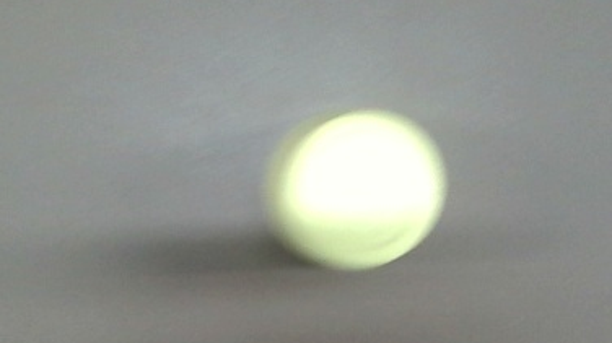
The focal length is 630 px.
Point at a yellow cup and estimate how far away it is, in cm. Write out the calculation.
Pixel: (357, 191)
Opposite edges: (335, 116), (377, 265)
Size in the image = sqrt((377 - 335)^2 + (265 - 116)^2) = 155 px
True size ≈ 5.7 cm
Distance from the camera = focal length * true size / size in the image = 630 * 5.7 / 155 = 23.2 cm
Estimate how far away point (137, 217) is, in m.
0.31
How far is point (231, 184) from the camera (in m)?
0.31
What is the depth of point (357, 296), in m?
0.32
